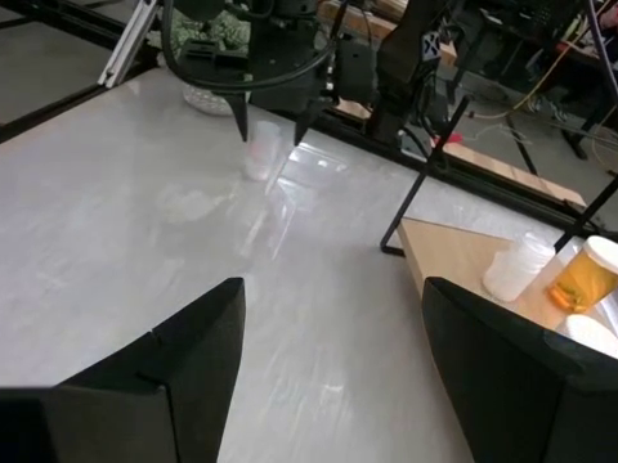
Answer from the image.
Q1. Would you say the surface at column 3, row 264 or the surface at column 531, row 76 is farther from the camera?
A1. The surface at column 531, row 76

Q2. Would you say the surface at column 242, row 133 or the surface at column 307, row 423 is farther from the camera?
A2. The surface at column 242, row 133

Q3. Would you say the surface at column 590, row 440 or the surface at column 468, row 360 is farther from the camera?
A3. The surface at column 468, row 360

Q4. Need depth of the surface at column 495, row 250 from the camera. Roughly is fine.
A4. 45 centimetres

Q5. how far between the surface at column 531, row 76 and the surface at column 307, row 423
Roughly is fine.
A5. 432 centimetres

